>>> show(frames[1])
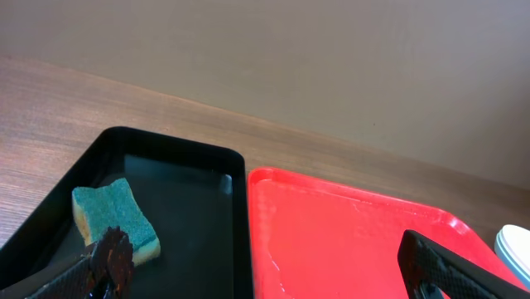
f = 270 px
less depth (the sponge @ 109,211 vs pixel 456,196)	The sponge @ 109,211.
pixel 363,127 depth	0.666 meters.
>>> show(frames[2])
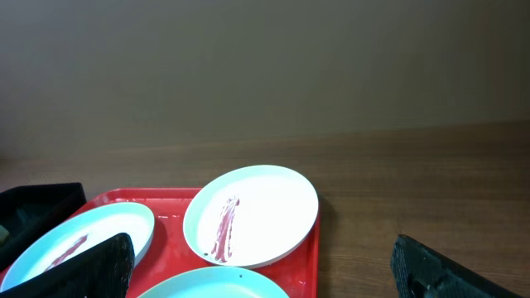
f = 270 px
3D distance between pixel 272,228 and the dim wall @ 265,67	0.357 meters.
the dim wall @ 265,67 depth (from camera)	0.574 meters.
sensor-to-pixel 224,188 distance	0.426 meters.
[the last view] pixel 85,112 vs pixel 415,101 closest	Pixel 415,101.
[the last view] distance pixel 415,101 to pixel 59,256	0.676 meters.
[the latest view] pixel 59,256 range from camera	0.375 meters.
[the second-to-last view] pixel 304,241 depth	0.339 meters.
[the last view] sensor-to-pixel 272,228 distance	0.351 meters.
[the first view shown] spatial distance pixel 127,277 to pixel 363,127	0.649 meters.
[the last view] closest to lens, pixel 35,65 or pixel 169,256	Pixel 169,256.
